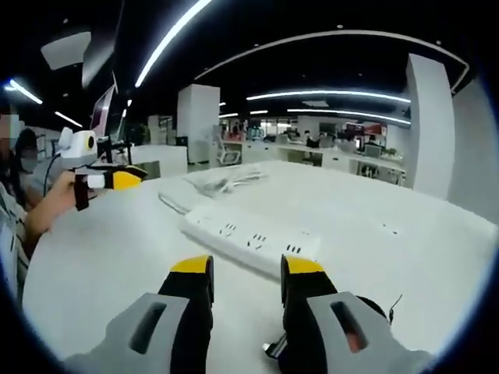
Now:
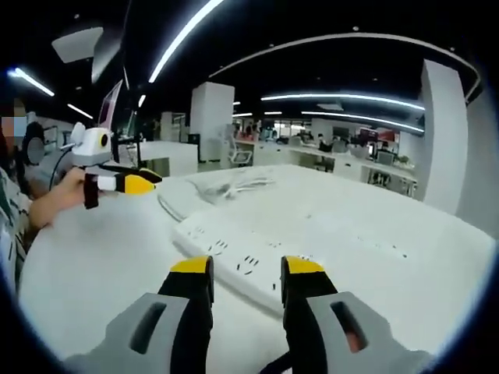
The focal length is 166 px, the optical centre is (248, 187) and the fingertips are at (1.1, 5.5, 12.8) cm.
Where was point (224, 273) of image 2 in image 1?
[233, 250]
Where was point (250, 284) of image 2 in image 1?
[259, 257]
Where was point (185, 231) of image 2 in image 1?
[194, 220]
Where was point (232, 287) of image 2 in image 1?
[239, 261]
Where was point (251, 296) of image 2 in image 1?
[257, 267]
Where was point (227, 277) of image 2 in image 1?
[235, 253]
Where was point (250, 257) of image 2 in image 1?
[258, 235]
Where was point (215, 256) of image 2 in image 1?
[225, 239]
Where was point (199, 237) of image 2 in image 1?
[208, 223]
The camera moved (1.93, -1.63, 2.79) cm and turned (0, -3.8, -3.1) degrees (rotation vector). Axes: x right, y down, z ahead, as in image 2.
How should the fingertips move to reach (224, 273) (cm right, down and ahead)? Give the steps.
Same point in image 1: (233, 250)
Lens distortion: too large to triangulate
Depth by eye: about 16.0 cm
Right of the camera: about -2.6 cm
Down from the camera: about 9.4 cm
Offset = (right, down, depth) - fingertips = (-2.6, 9.4, 16.0) - (1.1, 5.5, 12.8) = (-3.7, 3.9, 3.2) cm
Would closing now pinch that exact spot? no
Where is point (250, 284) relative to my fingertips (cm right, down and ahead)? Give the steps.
Same point in image 1: (259, 257)
Lens distortion: too large to triangulate
Depth by eye: about 14.0 cm
Right of the camera: about 0.2 cm
Down from the camera: about 9.5 cm
Offset = (right, down, depth) - fingertips = (0.2, 9.5, 14.0) - (1.1, 5.5, 12.8) = (-0.9, 4.0, 1.2) cm
Would closing now pinch that exact spot? no
